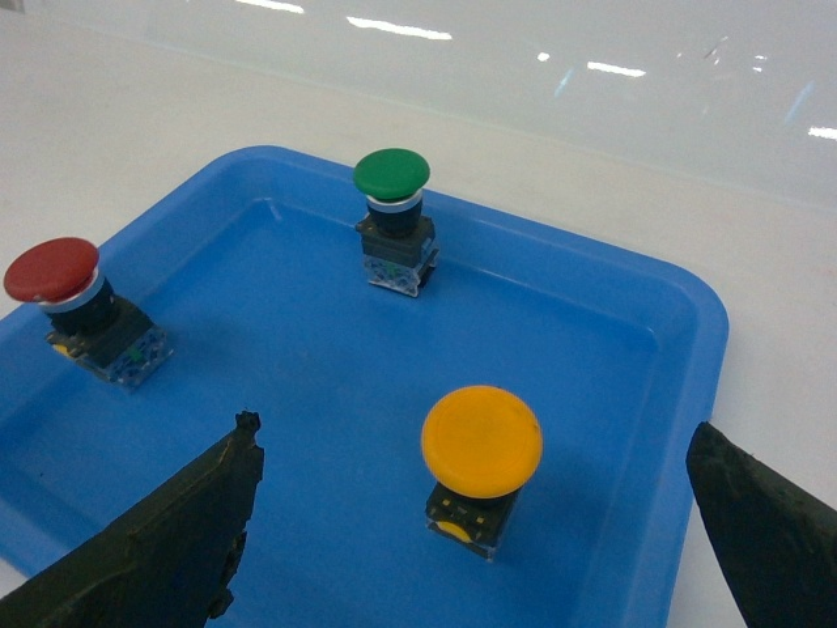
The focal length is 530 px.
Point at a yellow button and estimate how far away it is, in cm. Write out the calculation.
Position in the image: (480, 435)
Opposite edges: (421, 442), (542, 442)
Size in pixels = 542 - 421 = 121 px
True size: about 3.7 cm
Distance = focal length * true size / size in pixels = 530 * 3.7 / 121 = 16.2 cm
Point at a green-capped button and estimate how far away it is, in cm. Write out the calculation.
Position in the image: (390, 173)
Opposite edges: (353, 174), (429, 174)
Size in pixels = 429 - 353 = 76 px
True size: about 3.8 cm
Distance = focal length * true size / size in pixels = 530 * 3.8 / 76 = 26.5 cm
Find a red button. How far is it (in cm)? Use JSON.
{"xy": [54, 271], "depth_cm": 22.4}
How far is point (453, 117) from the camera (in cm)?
44.2
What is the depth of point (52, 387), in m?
0.276
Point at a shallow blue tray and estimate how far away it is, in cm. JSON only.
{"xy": [599, 332], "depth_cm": 28.2}
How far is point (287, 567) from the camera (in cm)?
21.4
